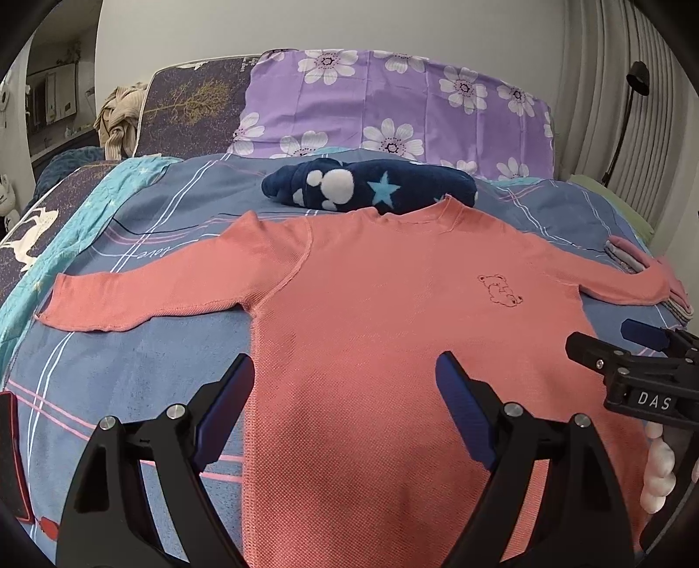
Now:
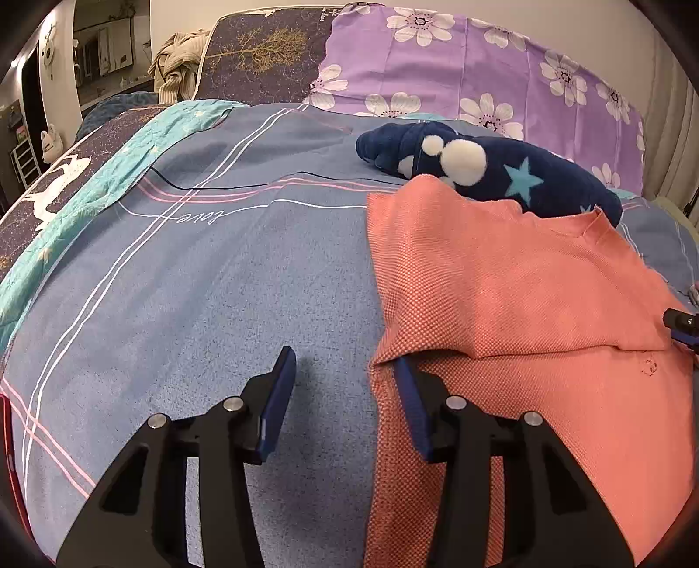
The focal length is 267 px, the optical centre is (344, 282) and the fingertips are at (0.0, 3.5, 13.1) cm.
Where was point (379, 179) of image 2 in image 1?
[277, 211]
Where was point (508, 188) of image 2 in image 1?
[373, 198]
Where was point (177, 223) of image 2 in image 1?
[137, 258]
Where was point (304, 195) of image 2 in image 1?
[223, 230]
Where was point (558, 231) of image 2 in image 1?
[414, 221]
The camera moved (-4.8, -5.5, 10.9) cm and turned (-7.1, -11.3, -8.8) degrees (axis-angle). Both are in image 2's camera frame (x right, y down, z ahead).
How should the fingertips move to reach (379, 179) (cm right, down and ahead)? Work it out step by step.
In image 1: (277, 211)
Lens distortion: too large to triangulate
Estimated depth ≈ 30.2 cm
Right of the camera ≈ 4.2 cm
Down from the camera ≈ -12.4 cm
Offset = (right, down, depth) - fingertips = (4.2, -12.4, 30.2) - (0.0, 3.5, 13.1) = (4.2, -15.9, 17.1) cm
Between the fingers? no
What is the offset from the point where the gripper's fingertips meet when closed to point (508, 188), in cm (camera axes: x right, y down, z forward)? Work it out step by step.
In image 1: (373, 198)
Lens distortion: too large to triangulate
Estimated depth ≈ 25.2 cm
Right of the camera ≈ 18.9 cm
Down from the camera ≈ -10.8 cm
Offset = (right, down, depth) - fingertips = (18.9, -10.8, 25.2) - (0.0, 3.5, 13.1) = (18.9, -14.3, 12.1) cm
Between the fingers? no
